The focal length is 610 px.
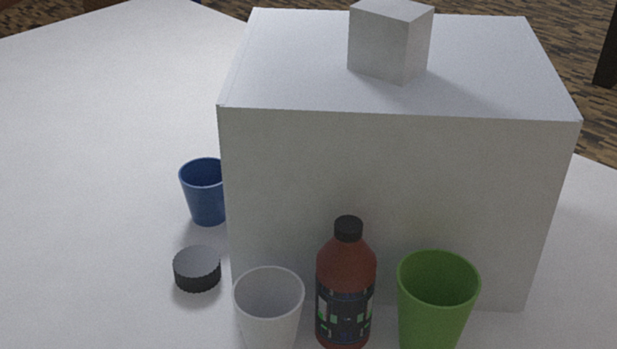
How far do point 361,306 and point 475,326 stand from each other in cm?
16.5

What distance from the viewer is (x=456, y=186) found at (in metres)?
0.64

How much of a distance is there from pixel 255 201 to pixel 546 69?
355 millimetres

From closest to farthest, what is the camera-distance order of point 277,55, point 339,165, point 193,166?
1. point 339,165
2. point 277,55
3. point 193,166

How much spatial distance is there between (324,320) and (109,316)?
26.6 cm

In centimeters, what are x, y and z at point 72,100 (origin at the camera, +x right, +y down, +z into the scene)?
(-45.2, -14.1, 116.9)

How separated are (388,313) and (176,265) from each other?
271 millimetres

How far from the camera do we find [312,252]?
71.3cm

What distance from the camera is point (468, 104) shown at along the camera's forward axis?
614mm

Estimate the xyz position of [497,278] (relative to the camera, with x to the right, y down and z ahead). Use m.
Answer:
(0.221, 0.121, 0.716)

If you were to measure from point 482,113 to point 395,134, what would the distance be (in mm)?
87

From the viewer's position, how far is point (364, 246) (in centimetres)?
63.8

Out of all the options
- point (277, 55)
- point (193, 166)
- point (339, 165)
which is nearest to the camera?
point (339, 165)

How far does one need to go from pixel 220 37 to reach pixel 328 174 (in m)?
0.86

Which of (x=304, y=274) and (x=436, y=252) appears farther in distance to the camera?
(x=304, y=274)

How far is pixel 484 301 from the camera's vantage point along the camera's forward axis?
29.13 inches

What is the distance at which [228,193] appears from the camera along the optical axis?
671mm

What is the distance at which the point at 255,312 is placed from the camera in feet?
2.35

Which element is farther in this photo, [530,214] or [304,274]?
[304,274]

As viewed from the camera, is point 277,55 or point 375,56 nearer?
point 375,56

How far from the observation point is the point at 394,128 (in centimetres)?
60.7

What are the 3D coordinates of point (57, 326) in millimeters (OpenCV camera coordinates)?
(-298, 180, 726)

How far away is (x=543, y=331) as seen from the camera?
0.72 meters
